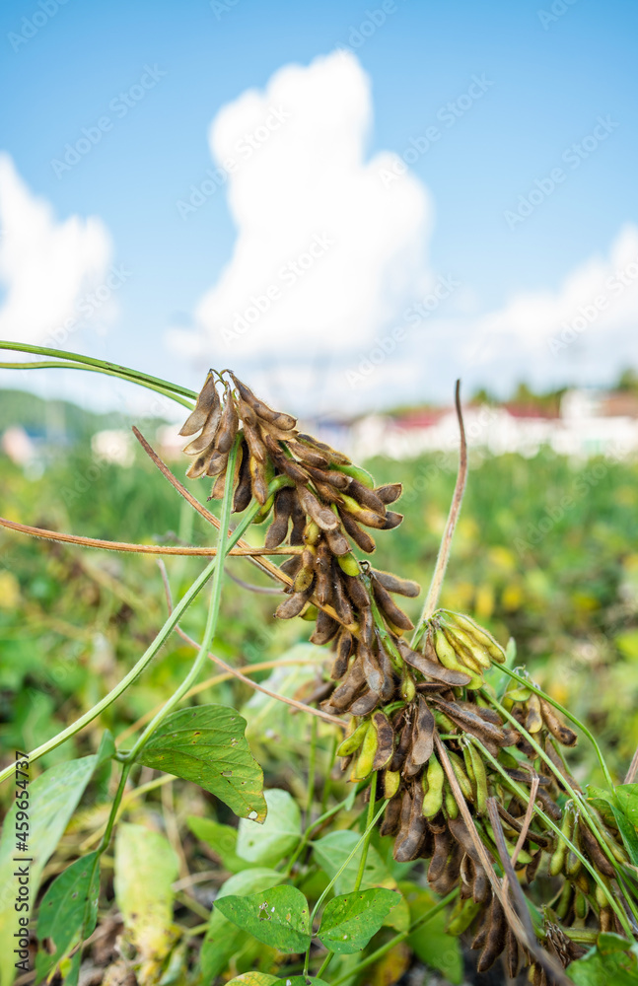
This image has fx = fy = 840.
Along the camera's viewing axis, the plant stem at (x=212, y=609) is 428 mm out.
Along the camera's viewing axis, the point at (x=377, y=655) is 501 mm out.
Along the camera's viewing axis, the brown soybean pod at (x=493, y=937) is 475 mm out.
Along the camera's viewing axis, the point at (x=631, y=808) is 501 mm out.
